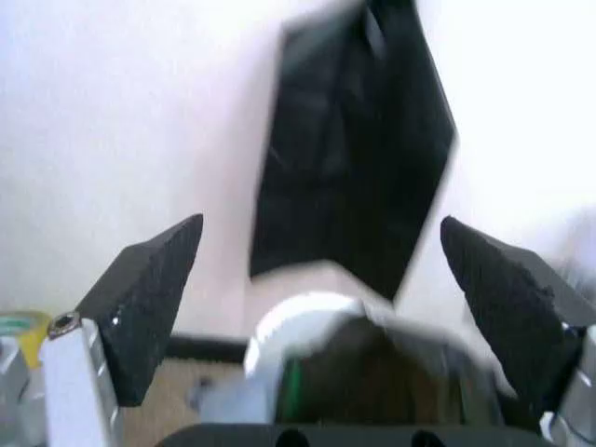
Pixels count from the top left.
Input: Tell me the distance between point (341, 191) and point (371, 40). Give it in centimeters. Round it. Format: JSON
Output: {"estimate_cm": 17}
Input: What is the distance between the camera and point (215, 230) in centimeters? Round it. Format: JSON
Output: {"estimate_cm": 51}
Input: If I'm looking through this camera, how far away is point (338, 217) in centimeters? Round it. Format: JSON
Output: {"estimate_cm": 50}
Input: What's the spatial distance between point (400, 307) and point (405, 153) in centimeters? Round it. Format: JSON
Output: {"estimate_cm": 28}
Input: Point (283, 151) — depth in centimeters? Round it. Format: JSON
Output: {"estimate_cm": 42}
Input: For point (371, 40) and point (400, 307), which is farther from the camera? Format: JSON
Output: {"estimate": "point (400, 307)"}
